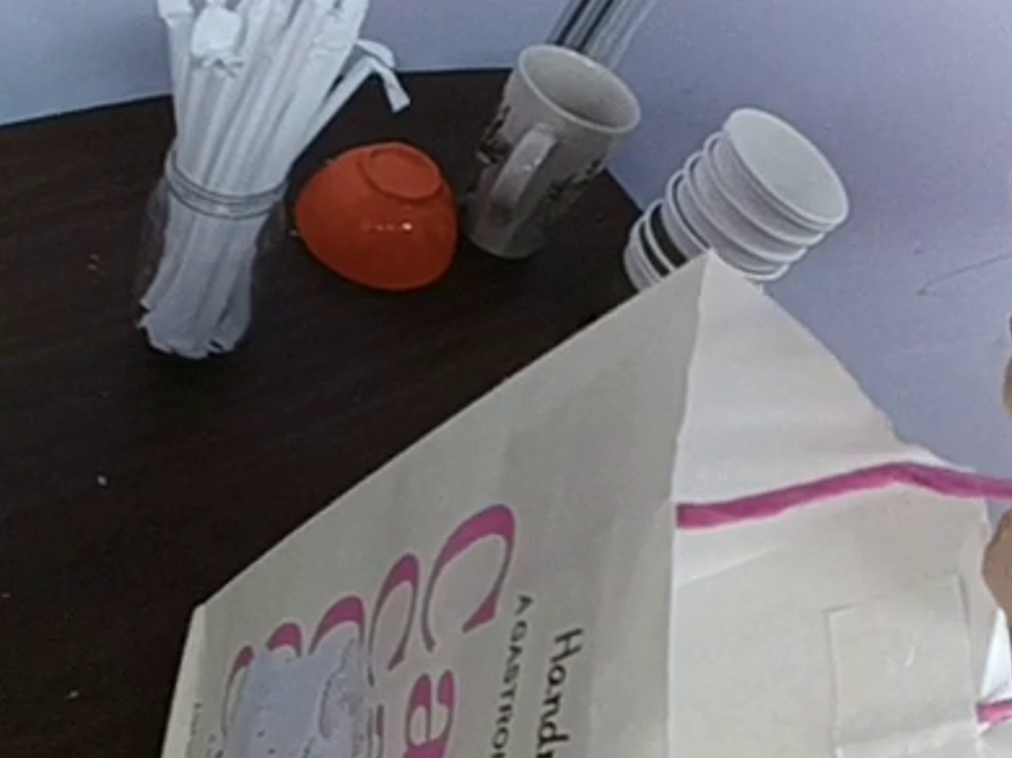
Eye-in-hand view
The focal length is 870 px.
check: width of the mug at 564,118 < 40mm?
No
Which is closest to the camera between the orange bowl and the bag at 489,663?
The bag
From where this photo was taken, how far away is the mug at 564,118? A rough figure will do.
516mm
